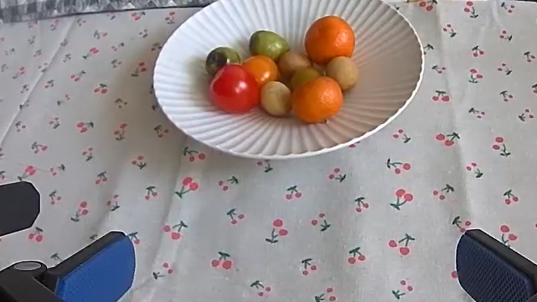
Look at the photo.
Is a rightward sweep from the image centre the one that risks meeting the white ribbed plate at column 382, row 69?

Yes

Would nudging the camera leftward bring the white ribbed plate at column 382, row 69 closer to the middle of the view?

No

